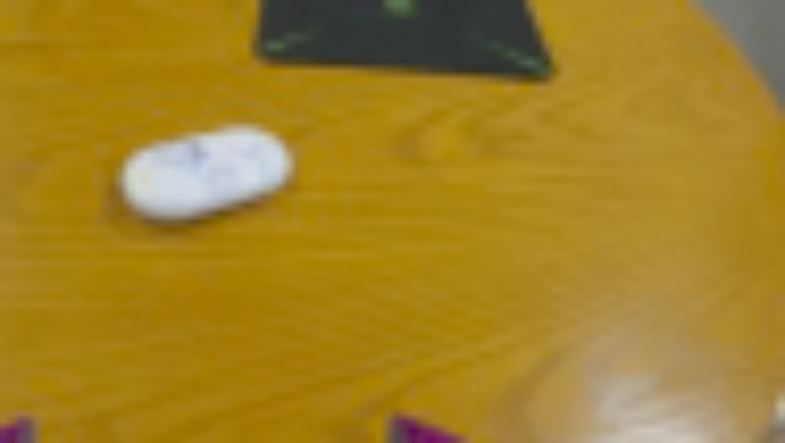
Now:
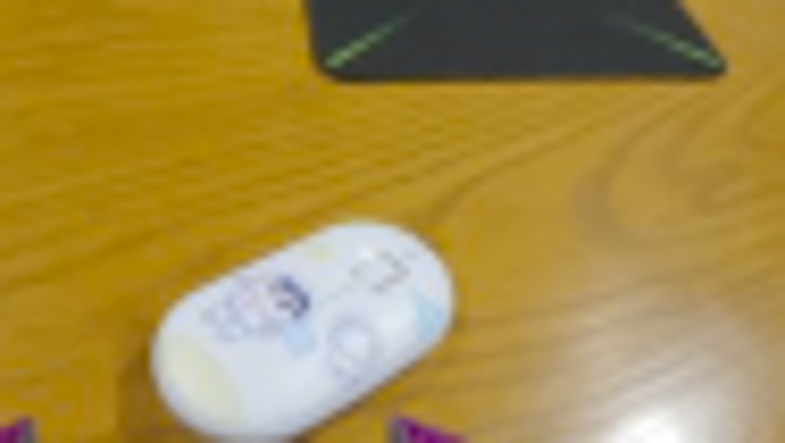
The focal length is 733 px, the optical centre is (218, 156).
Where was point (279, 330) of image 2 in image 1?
[189, 168]
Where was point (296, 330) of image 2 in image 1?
[197, 169]
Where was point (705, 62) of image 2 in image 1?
[536, 69]
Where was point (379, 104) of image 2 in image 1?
[287, 76]
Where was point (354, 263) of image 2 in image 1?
[237, 144]
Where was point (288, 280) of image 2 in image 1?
[199, 147]
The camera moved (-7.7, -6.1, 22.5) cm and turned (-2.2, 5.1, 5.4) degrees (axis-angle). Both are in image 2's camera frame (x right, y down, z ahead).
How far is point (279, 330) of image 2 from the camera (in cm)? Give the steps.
In image 1: (189, 168)
Lens distortion: small
With the camera's turn undone = (189, 168) rotated by (2.2, -5.1, -5.4) degrees = (123, 146)
Parallax in y = 146 - 330 = -184 px
Pixels from centre = 146 - 156 = -10 px
Depth = (focal length × move down - pixels from centre × move ahead) / parallax = (733 × (-6.1) - (-10) × 22.5) / (-184) = (-4471.3 - (-225)) / (-184) = -4246.3 / (-184) = 23.1 cm
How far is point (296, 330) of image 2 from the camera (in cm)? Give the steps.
In image 1: (197, 169)
Lens distortion: small
With the camera's turn undone = (197, 169) rotated by (2.2, -5.1, -5.4) degrees = (131, 146)
Parallax in y = 146 - 330 = -184 px
Pixels from centre = 146 - 156 = -10 px
Depth = (focal length × move down - pixels from centre × move ahead) / parallax = (733 × (-6.1) - (-10) × 22.5) / (-184) = (-4471.3 - (-225)) / (-184) = -4246.3 / (-184) = 23.1 cm
